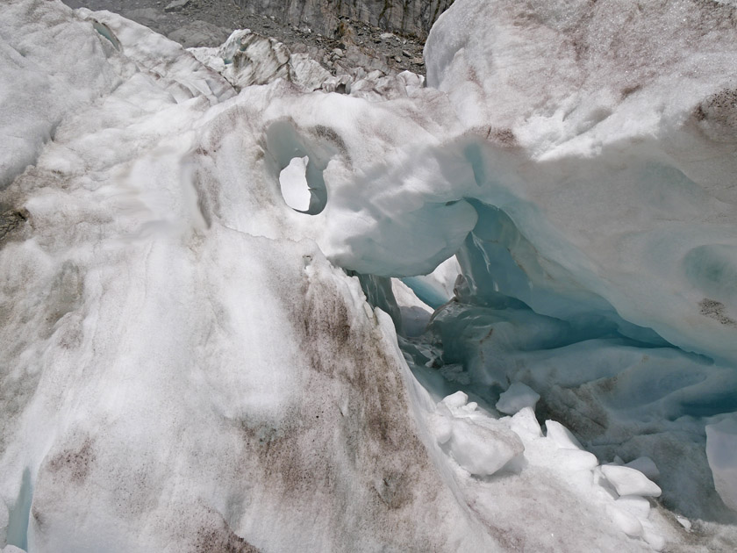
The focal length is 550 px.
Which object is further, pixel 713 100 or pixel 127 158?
pixel 127 158

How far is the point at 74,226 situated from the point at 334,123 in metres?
1.10

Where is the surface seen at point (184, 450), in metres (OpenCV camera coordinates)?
(-0.52, 0.50, 1.56)

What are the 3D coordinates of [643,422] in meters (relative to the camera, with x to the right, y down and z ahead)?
(1.21, 0.64, 2.39)

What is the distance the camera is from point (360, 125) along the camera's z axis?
2287mm

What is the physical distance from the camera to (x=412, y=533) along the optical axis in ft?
5.51

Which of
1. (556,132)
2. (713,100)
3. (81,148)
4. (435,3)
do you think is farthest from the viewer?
(435,3)

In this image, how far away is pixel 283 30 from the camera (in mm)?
14641

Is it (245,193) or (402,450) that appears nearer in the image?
(402,450)

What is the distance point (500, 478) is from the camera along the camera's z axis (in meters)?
2.03

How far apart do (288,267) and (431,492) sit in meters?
0.92

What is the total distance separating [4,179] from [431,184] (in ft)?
5.46

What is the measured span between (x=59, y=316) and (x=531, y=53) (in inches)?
77.7

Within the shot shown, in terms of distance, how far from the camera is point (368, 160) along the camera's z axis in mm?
2252

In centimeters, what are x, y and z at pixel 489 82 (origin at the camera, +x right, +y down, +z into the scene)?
(48, -78, 218)

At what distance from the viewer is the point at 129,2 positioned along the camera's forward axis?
13.0 meters

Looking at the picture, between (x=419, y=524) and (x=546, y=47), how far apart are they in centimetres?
178

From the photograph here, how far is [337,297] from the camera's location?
2.02 metres

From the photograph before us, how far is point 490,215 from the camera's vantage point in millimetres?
2721

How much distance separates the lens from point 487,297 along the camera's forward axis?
10.9 feet

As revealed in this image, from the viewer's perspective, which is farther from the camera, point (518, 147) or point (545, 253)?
point (545, 253)

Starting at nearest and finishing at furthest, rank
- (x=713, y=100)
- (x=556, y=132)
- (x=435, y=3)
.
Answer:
(x=713, y=100) → (x=556, y=132) → (x=435, y=3)

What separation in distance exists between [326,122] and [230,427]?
132 centimetres
